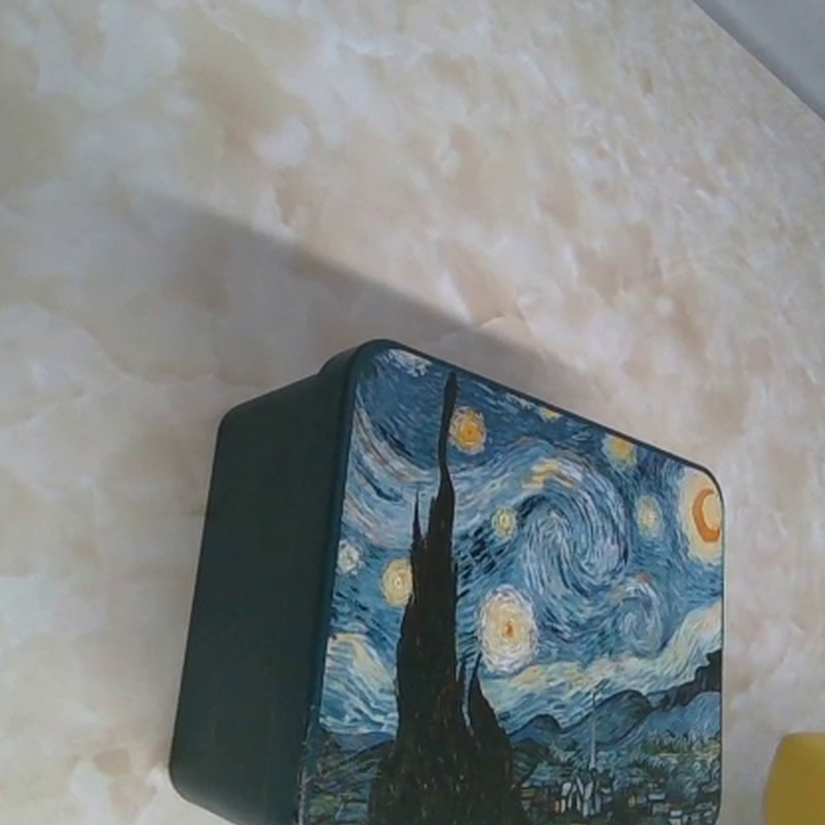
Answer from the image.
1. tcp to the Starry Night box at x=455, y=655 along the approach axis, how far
9.1 centimeters.
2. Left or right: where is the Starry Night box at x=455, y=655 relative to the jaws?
Right.
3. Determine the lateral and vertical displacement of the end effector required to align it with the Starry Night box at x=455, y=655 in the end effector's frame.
Right: 1.9 centimeters, down: 5.5 centimeters.
